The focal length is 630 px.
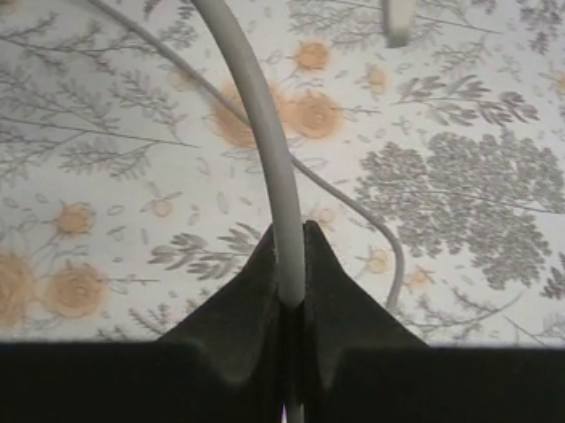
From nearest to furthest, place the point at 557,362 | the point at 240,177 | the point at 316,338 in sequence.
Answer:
1. the point at 557,362
2. the point at 316,338
3. the point at 240,177

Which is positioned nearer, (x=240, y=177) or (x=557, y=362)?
(x=557, y=362)

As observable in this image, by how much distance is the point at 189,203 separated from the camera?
36.8 cm

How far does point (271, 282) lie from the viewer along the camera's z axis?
106 millimetres

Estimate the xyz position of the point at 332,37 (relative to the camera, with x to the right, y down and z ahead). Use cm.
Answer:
(3.2, -11.2, 40.0)

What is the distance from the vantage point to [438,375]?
0.110 feet

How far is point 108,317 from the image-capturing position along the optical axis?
35.2cm

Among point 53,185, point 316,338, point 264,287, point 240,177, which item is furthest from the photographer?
point 240,177

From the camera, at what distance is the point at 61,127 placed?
35.4 cm

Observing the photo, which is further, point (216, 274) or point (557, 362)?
point (216, 274)

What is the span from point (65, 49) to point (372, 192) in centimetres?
20.2

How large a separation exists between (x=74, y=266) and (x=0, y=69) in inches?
4.59

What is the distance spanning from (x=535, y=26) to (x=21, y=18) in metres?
0.343

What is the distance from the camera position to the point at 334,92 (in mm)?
397

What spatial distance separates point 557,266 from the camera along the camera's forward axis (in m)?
0.426

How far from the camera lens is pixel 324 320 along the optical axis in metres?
0.089

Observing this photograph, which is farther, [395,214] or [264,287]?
[395,214]

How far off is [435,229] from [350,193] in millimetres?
62

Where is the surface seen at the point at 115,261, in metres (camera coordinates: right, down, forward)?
(-0.092, 0.027, 0.355)

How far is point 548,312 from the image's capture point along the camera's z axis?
420mm

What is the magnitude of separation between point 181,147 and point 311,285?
0.278 metres

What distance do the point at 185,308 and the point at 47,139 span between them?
4.79 inches

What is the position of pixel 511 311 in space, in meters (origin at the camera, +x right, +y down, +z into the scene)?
(0.149, 0.065, 0.413)
